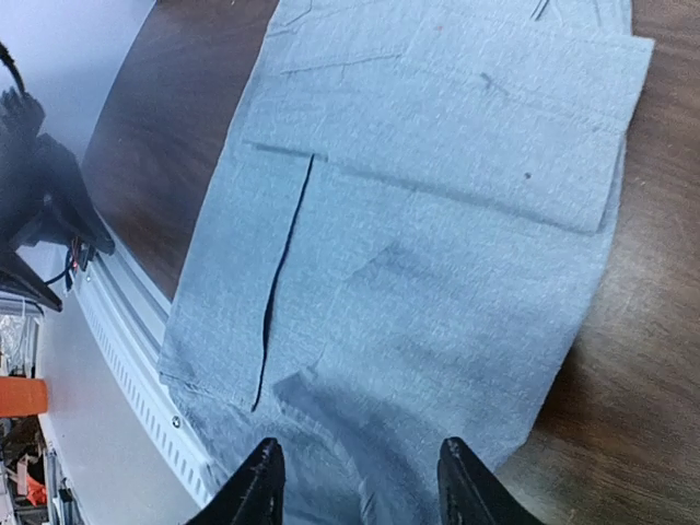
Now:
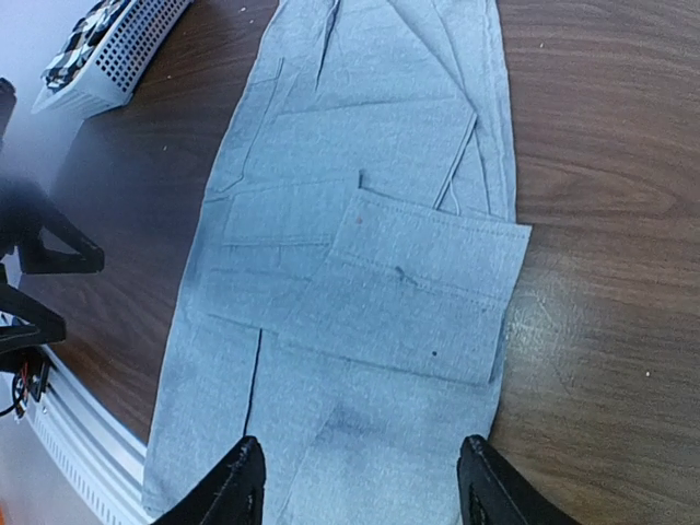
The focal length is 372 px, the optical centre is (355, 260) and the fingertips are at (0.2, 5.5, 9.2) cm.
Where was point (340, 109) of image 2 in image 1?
out of view
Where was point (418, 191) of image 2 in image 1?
[512, 3]
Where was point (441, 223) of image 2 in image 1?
[540, 33]
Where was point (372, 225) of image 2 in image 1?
[455, 32]
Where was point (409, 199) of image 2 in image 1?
[501, 9]
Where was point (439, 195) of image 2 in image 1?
[537, 7]
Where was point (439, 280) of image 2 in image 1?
[536, 91]
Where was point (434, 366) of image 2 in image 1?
[526, 194]
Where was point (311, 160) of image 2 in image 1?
out of view
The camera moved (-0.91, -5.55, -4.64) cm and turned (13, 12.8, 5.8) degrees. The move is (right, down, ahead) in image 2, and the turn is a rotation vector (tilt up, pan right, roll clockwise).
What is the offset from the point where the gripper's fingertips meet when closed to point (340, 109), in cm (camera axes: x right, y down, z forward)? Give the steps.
Match in image 1: out of view, so can't triangulate
Depth ~ 27.3 cm
Right of the camera ~ -1.1 cm
Down from the camera ~ -11.7 cm
Offset = (right, down, depth) - fingertips = (-1.1, -11.7, 27.3) - (0.2, 5.5, 9.2) = (-1.3, -17.2, 18.1) cm
Is that point where the fingertips would close? no
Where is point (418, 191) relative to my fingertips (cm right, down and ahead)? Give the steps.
Match in image 1: (512, 3)
Lens distortion: too large to triangulate
Depth ~ 23.2 cm
Right of the camera = (x - centre x) * depth / focal length = (418 - 355) * 23.2 / 372 = 3.9 cm
Down from the camera = (y - centre y) * depth / focal length = (191 - 260) * 23.2 / 372 = -4.3 cm
Offset = (right, down, depth) - fingertips = (3.9, -4.3, 23.2) - (0.2, 5.5, 9.2) = (3.7, -9.8, 14.0) cm
Is that point where the fingertips would close? no
